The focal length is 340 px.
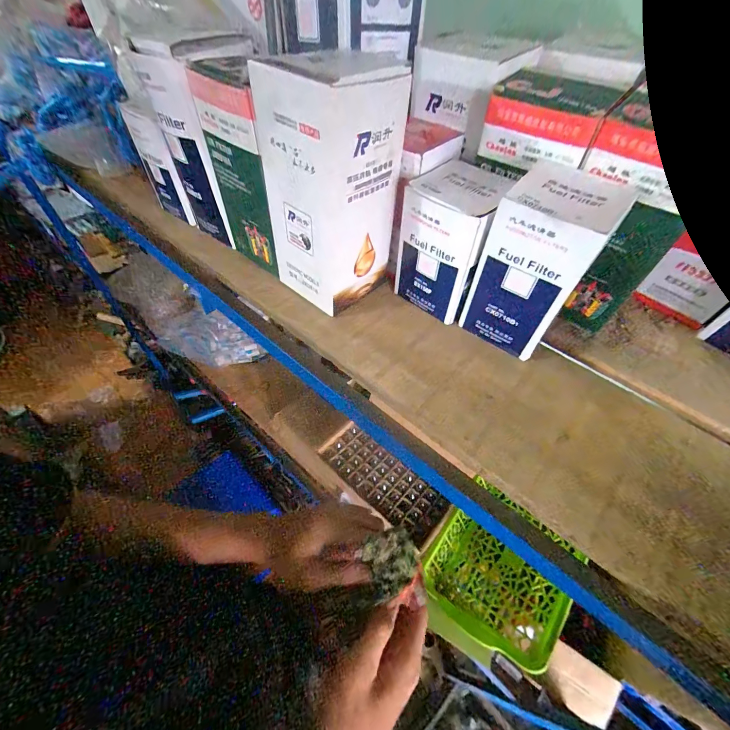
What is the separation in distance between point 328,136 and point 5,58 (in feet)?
3.051

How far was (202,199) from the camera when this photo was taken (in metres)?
0.436

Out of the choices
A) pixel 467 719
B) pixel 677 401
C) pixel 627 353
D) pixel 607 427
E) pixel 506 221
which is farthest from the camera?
pixel 467 719

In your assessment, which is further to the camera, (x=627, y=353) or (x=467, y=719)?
(x=467, y=719)

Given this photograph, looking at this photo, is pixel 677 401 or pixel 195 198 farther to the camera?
pixel 195 198

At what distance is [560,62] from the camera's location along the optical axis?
0.345 meters

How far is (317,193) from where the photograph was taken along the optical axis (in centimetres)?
30.2

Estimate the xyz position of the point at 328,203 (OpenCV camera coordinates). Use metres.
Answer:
(-0.033, -0.145, 0.305)

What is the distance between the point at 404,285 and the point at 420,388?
138 millimetres

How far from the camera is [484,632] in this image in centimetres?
57.3

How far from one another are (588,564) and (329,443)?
500mm

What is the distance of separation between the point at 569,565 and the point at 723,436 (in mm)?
216

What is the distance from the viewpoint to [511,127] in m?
0.314

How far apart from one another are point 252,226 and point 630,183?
0.376 m

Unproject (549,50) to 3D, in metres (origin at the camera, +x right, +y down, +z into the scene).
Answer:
(0.189, -0.323, 0.348)

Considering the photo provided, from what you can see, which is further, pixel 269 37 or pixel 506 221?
pixel 269 37

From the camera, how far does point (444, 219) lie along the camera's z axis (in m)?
0.314

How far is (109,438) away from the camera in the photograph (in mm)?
861

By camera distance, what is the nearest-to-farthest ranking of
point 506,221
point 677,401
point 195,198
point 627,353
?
point 506,221
point 677,401
point 627,353
point 195,198

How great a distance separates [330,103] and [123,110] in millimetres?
367

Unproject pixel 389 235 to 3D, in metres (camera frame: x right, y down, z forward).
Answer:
(0.028, -0.147, 0.386)

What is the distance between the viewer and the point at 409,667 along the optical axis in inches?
10.75

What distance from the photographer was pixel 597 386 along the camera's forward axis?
0.352m
